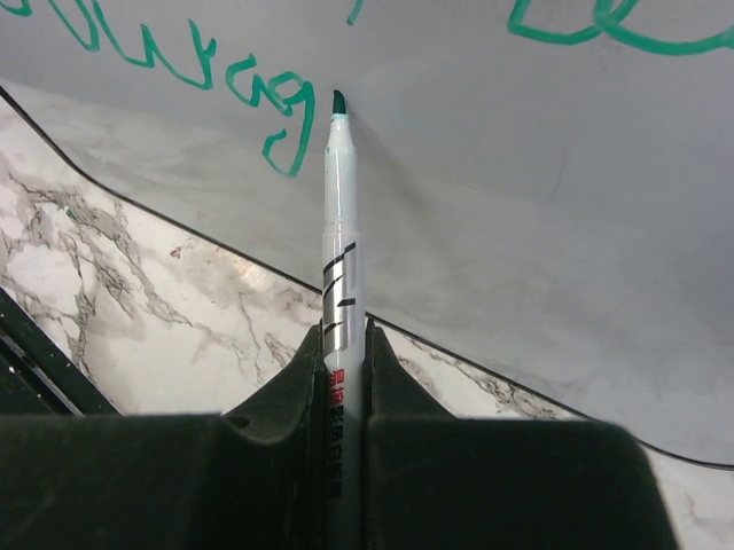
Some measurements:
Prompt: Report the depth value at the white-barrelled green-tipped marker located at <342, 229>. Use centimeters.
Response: Around 10.6 cm.

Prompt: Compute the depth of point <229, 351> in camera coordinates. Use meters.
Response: Around 0.296 m.

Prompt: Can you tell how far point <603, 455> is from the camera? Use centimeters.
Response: Around 3.2 cm.

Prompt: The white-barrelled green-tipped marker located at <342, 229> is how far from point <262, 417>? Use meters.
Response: Around 0.048 m.

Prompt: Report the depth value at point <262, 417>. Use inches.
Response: Around 2.9 in.

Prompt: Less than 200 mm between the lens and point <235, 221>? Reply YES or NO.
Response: NO.

